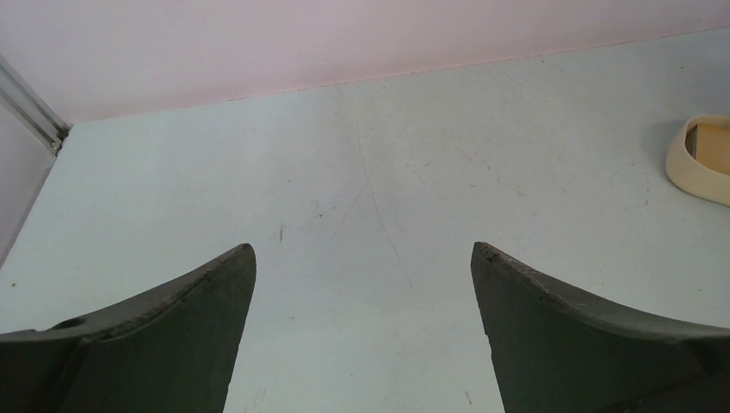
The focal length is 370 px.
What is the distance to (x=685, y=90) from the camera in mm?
525

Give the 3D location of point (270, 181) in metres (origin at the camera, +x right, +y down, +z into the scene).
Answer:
(-0.123, -0.033, 0.472)

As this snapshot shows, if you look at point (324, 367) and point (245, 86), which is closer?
point (324, 367)

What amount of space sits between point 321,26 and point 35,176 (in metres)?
0.47

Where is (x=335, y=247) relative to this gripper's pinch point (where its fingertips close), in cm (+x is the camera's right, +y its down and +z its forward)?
(-3.3, 2.6, 25.9)

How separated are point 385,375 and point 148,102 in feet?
1.75

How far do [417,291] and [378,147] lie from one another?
0.21m

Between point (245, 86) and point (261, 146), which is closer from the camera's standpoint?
point (261, 146)

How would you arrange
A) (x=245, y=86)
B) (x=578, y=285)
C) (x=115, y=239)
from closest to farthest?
1. (x=578, y=285)
2. (x=115, y=239)
3. (x=245, y=86)

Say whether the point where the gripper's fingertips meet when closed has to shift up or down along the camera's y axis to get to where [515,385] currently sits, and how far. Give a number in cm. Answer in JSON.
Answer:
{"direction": "down", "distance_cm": 3.4}

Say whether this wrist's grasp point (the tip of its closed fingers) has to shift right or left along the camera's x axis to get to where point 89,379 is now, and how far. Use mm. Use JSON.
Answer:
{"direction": "left", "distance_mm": 44}

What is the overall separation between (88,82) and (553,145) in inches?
25.91

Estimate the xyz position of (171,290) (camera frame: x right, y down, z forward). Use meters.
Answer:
(-0.050, 0.021, 0.095)

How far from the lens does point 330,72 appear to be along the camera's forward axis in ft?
1.91

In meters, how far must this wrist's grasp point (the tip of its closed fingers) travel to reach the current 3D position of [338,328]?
0.23

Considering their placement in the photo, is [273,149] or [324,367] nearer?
[324,367]

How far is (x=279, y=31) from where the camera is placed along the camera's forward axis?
1.700 ft

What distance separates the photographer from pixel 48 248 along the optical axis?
433 millimetres

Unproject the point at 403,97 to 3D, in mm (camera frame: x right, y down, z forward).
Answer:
(55, -166, 557)

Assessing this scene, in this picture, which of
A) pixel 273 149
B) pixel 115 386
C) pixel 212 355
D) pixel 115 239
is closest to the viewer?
pixel 115 386

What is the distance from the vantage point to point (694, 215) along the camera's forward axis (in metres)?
0.40

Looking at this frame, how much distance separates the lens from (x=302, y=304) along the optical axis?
0.37m

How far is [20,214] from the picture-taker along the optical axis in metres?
0.49

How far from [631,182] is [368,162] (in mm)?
316

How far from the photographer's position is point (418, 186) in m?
0.45

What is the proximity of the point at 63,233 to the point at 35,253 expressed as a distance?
33mm

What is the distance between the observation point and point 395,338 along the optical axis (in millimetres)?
344
